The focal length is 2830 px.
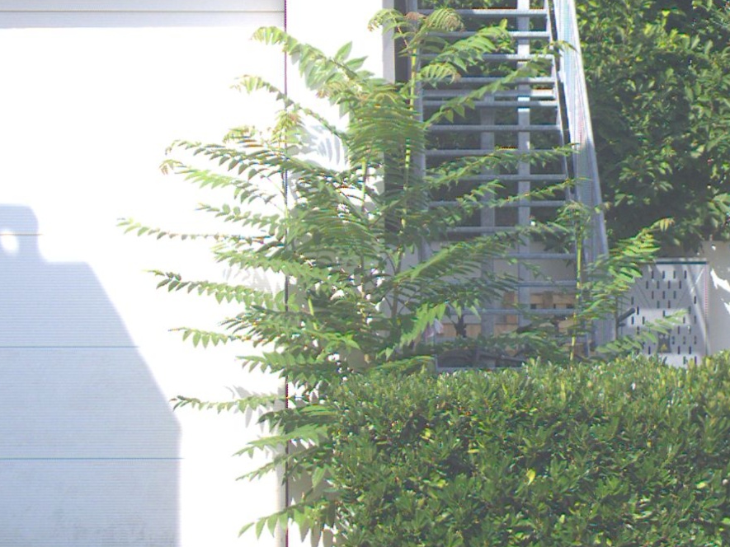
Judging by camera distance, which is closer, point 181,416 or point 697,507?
point 697,507

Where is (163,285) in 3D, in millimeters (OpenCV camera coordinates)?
(-1102, 64, 15495)

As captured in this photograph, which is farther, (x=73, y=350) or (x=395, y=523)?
(x=73, y=350)

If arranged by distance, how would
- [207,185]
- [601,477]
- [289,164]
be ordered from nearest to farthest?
[601,477]
[289,164]
[207,185]

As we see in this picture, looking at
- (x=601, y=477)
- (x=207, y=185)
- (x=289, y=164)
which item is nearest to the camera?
(x=601, y=477)

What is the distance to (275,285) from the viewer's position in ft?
50.9

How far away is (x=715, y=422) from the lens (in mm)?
12923

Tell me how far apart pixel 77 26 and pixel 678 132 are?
10845mm

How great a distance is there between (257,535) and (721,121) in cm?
1133

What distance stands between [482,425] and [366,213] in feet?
6.99

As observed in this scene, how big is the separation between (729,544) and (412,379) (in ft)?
5.76

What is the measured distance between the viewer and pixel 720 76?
26.0 metres

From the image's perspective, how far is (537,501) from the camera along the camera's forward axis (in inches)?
501

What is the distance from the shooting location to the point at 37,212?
1547 centimetres

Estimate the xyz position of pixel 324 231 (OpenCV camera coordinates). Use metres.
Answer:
(-0.20, -0.22, 14.34)

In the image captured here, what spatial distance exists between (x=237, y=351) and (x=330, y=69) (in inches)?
66.1

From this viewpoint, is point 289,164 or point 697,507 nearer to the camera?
point 697,507

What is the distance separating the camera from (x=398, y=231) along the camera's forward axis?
1427cm

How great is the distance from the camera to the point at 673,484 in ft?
41.9

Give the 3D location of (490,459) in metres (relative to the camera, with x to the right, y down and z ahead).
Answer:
(0.57, 0.84, 12.87)

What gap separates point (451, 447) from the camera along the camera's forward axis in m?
12.8

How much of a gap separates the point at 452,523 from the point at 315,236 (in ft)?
6.87

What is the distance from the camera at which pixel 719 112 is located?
2573 centimetres
